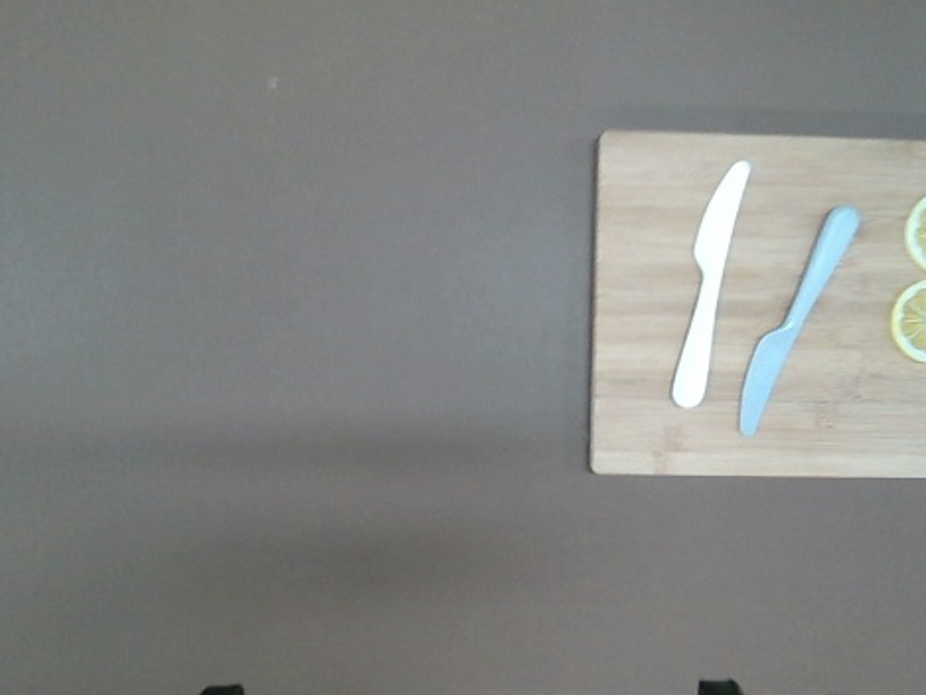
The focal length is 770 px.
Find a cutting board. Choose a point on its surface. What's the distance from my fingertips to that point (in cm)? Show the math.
Where the fingertips would meet: at (471, 694), depth: about 16.4 cm
Cutting board: at (857, 407), depth: about 55.0 cm
Ahead = object depth - fingertip depth = 55.0 - 16.4 = 38.6 cm
Right of the fingertips: about 25.3 cm
Down from the fingertips: about -6.6 cm
Straight-line distance = sqrt(ahead^2 + right^2 + down^2) = sqrt(38.6^2 + 25.3^2 + (-6.6)^2) = 46.6 cm
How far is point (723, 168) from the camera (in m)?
0.53
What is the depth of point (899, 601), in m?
0.57
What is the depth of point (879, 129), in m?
0.54
